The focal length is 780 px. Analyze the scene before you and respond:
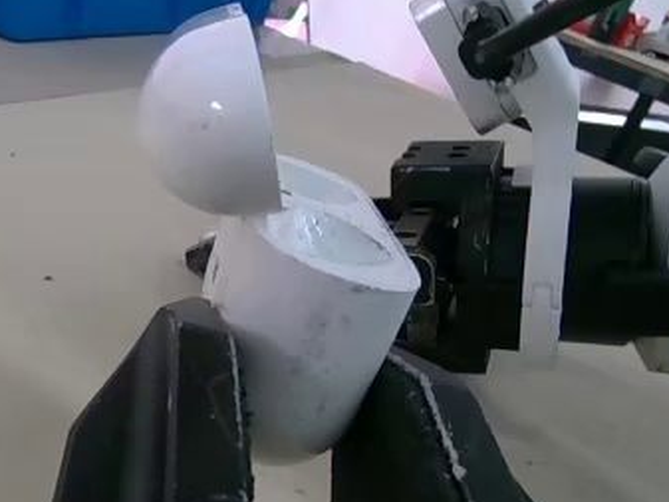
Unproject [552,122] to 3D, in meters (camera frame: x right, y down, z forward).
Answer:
(0.052, -0.031, 0.202)

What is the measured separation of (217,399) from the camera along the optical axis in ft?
0.222

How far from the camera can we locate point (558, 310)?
0.218m

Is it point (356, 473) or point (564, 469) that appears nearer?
point (356, 473)

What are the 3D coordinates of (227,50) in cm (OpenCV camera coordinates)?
(-1.1, -2.0, 8.1)

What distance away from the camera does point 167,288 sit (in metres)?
0.234

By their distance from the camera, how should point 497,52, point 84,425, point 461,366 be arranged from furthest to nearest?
point 461,366, point 497,52, point 84,425

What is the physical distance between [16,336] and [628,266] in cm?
16.6

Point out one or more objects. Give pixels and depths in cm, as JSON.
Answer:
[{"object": "case", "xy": [302, 332], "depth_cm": 7.8}]

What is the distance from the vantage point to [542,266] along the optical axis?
0.702ft

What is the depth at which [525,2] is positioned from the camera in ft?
0.641

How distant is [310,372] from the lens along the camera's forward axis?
0.079 m

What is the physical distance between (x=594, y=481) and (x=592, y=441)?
0.84 inches

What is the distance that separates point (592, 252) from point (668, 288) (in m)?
0.021

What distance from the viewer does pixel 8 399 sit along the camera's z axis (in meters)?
0.169

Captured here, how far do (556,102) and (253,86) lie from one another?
0.450ft

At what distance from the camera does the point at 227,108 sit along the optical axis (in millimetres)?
79

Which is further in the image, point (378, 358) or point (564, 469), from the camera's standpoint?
point (564, 469)
